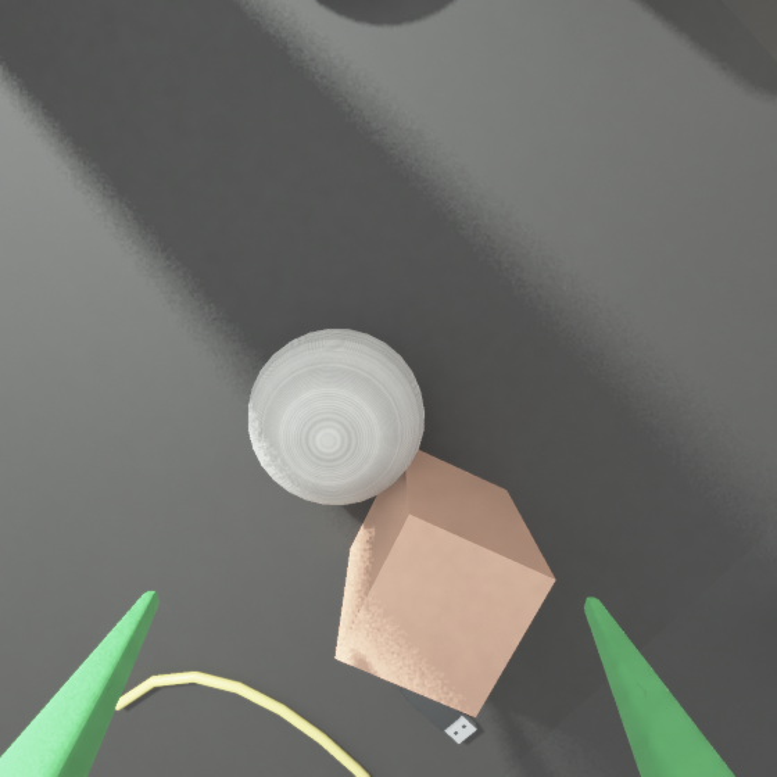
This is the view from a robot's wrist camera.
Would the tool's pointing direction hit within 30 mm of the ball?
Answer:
Yep.
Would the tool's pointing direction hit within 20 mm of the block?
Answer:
Nope.
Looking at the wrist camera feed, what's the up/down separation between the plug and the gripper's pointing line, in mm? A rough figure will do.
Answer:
164 mm down.
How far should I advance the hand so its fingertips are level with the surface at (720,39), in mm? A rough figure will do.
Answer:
Approx. 172 mm.
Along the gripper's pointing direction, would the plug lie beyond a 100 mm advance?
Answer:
Nope.
